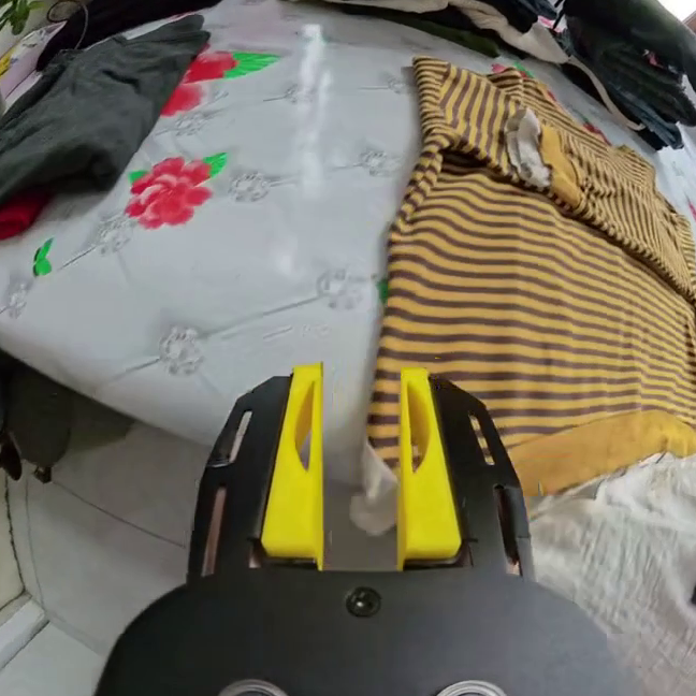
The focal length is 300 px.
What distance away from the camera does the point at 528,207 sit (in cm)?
27.1

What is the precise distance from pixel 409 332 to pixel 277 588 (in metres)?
0.203

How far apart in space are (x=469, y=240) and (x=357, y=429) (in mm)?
198

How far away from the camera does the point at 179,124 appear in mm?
245

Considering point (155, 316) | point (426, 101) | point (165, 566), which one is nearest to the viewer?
point (155, 316)

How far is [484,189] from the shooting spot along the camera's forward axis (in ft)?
0.885

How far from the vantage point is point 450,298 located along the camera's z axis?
24.4 cm

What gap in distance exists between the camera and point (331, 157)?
0.261 meters

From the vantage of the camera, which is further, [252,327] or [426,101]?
[426,101]

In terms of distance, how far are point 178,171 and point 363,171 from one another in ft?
0.580

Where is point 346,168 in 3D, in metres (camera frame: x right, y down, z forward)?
(-0.004, -0.172, 0.261)

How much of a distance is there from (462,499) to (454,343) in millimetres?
185

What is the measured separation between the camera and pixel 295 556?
0.194 ft

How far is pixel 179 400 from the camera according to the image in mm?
208

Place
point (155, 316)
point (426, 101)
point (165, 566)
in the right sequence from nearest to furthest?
point (155, 316) → point (426, 101) → point (165, 566)

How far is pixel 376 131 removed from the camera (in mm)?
276

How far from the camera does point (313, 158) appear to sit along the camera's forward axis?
0.258 meters

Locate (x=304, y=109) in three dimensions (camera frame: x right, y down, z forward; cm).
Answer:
(-5.1, -25.8, 26.8)

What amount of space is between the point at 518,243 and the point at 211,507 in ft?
1.043

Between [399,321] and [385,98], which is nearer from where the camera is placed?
[399,321]

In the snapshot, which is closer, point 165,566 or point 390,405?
point 390,405

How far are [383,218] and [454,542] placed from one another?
10.02 inches

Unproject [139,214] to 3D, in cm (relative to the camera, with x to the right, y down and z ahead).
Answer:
(-18.8, -12.1, 22.1)
